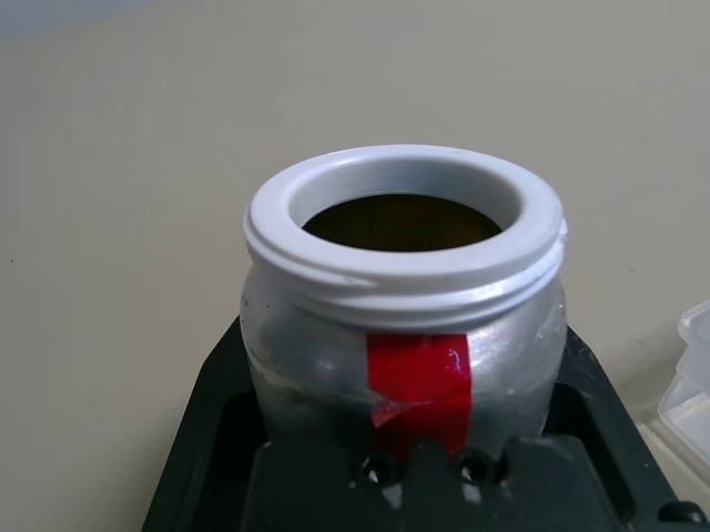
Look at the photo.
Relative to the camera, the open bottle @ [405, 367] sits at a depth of 7 cm.
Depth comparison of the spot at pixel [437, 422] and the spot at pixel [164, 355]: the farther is the spot at pixel [164, 355].
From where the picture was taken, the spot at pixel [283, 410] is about 8 cm away.
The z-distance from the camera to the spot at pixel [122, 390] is 17 cm.
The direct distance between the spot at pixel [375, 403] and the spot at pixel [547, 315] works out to 3 cm.
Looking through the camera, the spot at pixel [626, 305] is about 18 cm away.
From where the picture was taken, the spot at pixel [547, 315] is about 8 cm away.
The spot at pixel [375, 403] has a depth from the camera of 7 cm.
